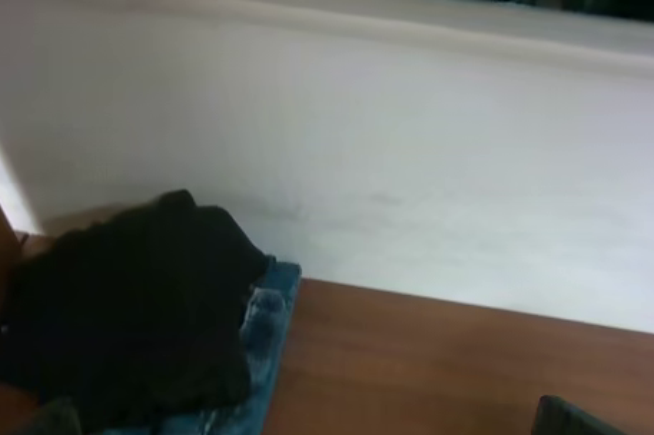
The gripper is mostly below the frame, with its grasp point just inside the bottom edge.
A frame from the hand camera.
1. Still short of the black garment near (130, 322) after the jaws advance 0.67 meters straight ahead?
no
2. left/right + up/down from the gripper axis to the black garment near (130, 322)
left: 17.8 centimeters / down: 18.6 centimeters
